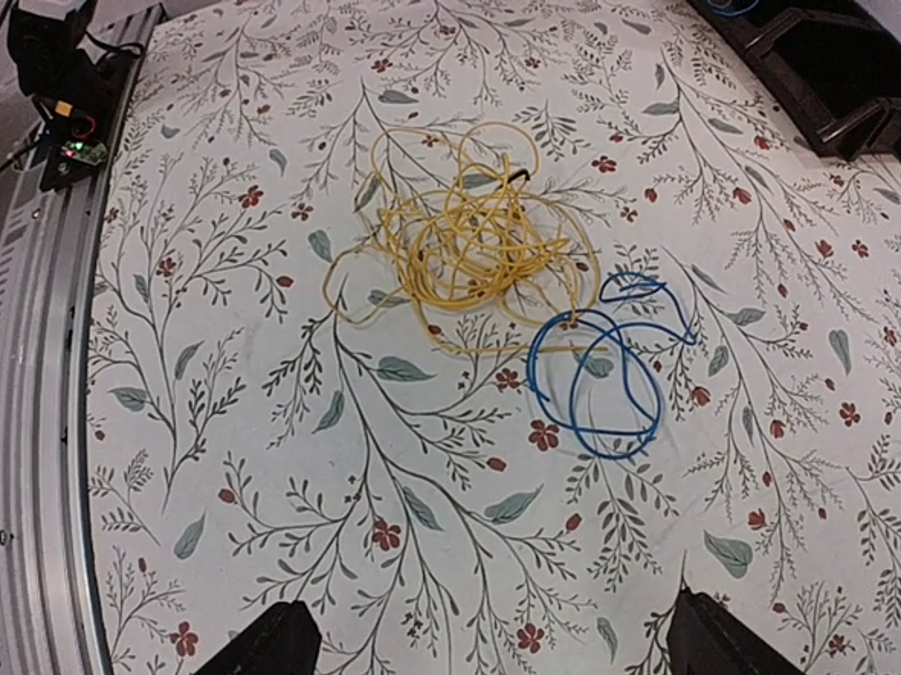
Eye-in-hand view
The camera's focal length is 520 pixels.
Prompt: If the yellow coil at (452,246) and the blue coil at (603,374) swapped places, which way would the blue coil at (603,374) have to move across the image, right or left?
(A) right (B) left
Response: (B) left

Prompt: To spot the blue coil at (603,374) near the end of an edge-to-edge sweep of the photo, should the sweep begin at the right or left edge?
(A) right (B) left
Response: (B) left

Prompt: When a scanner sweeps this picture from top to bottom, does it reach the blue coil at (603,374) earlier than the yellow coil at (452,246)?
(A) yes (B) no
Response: (B) no

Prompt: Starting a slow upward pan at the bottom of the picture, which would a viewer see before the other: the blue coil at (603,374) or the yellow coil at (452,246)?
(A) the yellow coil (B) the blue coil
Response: (B) the blue coil

